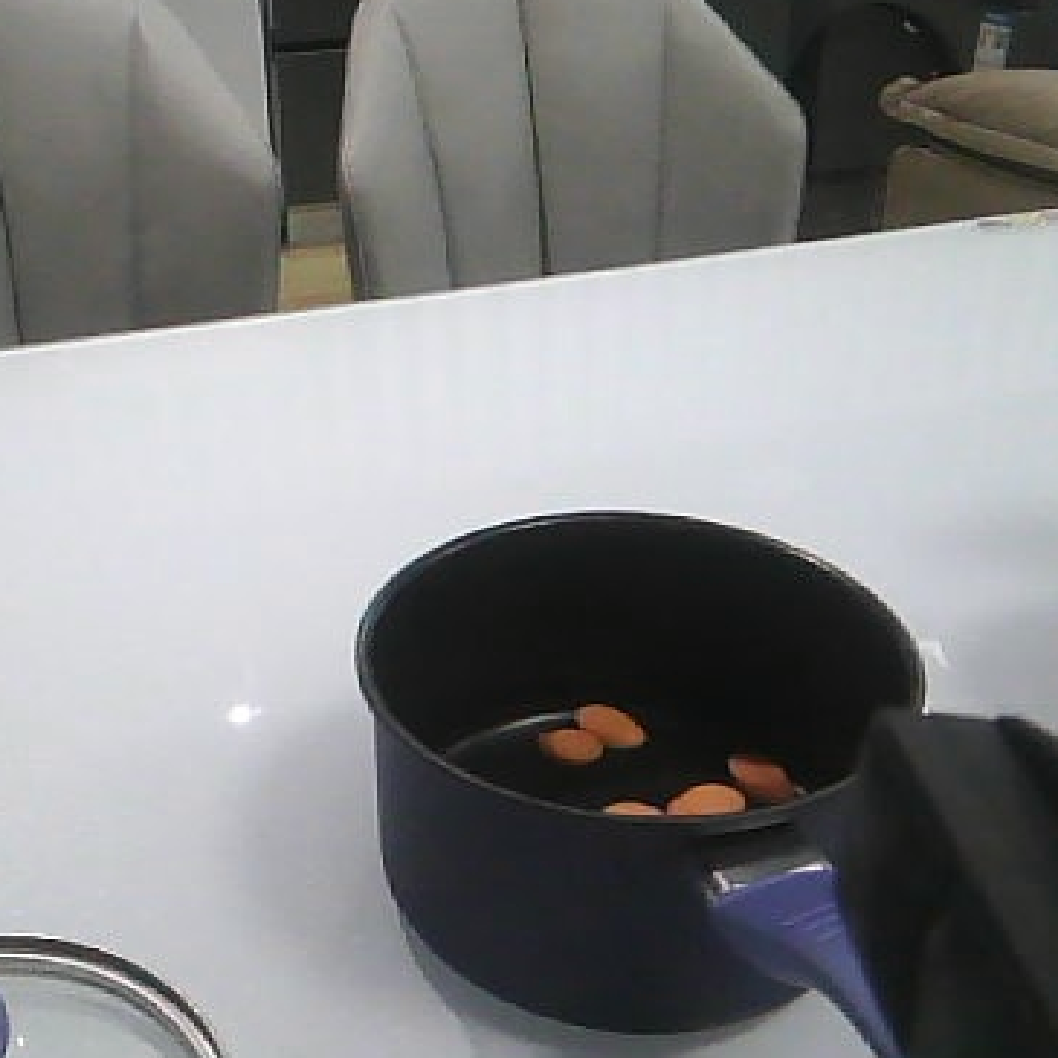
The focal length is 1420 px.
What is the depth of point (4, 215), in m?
1.338
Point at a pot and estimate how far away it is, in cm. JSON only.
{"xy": [589, 914], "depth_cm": 38.8}
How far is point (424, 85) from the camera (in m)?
1.372
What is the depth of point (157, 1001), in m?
0.425
